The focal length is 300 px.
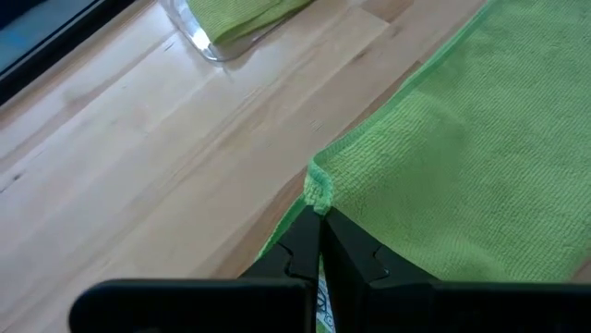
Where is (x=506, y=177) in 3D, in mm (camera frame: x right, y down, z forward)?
(137, 5, 194)

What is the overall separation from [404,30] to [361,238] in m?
0.244

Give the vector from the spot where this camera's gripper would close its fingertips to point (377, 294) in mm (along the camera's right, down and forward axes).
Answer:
(4, 3, -56)

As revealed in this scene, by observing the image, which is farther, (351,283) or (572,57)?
(572,57)

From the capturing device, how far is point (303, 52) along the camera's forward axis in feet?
0.909

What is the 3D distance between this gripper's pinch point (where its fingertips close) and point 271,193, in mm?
124

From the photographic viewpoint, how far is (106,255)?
239mm

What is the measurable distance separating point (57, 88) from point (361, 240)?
1.316ft

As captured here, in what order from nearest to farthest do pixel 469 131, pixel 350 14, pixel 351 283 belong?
1. pixel 351 283
2. pixel 469 131
3. pixel 350 14

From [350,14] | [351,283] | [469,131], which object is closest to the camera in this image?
[351,283]

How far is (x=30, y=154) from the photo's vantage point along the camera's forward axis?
0.994 ft

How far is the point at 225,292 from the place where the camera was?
3.5 centimetres

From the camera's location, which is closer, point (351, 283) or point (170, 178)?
point (351, 283)

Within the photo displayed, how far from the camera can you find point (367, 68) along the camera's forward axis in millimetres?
255

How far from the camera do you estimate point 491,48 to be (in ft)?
0.765

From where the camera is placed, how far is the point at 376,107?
0.239 meters

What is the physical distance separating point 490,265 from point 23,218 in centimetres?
38.0

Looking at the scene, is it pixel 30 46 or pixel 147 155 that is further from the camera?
pixel 30 46

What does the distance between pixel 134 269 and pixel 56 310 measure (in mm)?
70

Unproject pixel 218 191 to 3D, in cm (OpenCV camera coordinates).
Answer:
(-6.4, 1.8, 24.0)

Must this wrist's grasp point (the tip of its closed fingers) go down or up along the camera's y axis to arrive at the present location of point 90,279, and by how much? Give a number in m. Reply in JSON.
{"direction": "down", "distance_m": 0.069}

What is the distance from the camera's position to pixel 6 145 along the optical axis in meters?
0.316

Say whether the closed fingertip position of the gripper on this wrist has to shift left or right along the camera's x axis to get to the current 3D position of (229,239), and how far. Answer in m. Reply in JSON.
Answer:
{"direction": "left", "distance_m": 0.061}

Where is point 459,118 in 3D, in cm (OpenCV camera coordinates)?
(11.7, -3.6, 21.5)

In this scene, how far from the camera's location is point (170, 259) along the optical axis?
8.93 inches

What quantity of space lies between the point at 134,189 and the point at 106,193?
2.8cm
